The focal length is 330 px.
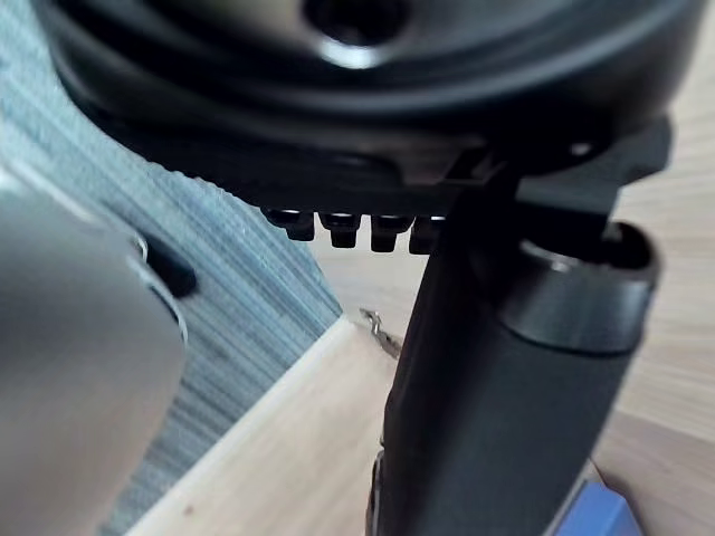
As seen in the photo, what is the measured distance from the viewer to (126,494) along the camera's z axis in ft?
1.79

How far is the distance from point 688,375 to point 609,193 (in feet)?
0.69

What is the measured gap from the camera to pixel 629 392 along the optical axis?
0.731ft

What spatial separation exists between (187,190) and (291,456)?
0.49m

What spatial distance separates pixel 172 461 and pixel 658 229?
2.356 feet

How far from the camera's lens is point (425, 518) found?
0.06 meters

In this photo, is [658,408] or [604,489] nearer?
[658,408]

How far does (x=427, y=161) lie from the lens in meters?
0.05

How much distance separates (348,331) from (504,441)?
0.60 m

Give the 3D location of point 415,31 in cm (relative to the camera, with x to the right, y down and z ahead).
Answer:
(0.5, -2.9, 3.8)

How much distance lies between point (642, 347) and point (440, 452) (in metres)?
0.20

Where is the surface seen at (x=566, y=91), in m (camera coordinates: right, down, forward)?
(0.024, -0.024, 0.040)

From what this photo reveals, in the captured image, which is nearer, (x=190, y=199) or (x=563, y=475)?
(x=563, y=475)

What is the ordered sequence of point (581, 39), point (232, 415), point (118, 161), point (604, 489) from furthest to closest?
1. point (232, 415)
2. point (118, 161)
3. point (604, 489)
4. point (581, 39)

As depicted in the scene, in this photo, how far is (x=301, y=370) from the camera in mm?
617

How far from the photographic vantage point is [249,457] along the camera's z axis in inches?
22.38

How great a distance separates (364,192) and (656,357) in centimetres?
21.9

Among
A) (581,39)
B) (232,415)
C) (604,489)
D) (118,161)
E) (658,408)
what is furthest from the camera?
(232,415)

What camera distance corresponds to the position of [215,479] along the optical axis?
547mm

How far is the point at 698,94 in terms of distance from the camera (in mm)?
117

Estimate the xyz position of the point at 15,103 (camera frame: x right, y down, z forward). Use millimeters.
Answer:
(-474, -241, 423)

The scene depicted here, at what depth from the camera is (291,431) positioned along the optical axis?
59.8 centimetres

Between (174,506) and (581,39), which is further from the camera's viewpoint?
(174,506)
